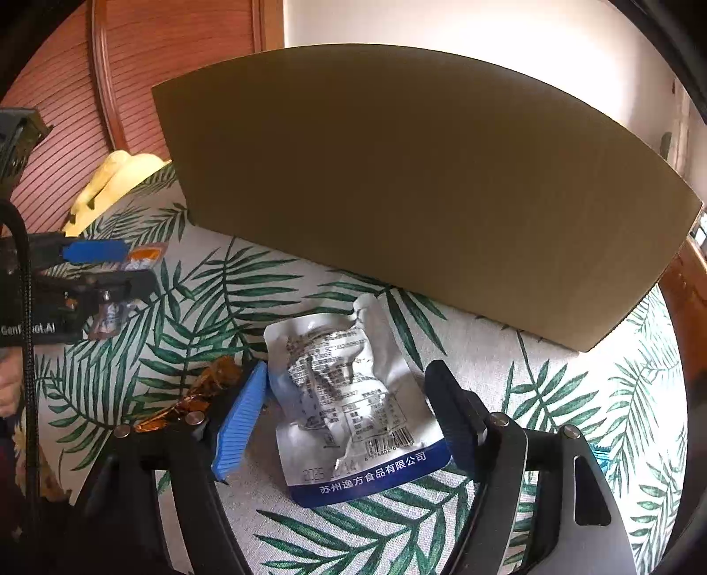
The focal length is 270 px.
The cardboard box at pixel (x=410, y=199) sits 105 millimetres from the camera.
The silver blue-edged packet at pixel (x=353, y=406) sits 96 millimetres from the camera.
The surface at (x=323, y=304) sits 146 millimetres from the camera.
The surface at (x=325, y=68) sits 73 millimetres from the camera.
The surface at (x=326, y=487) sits 84 millimetres from the camera.
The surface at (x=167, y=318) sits 138 millimetres from the camera.
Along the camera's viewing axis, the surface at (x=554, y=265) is 93 millimetres out.
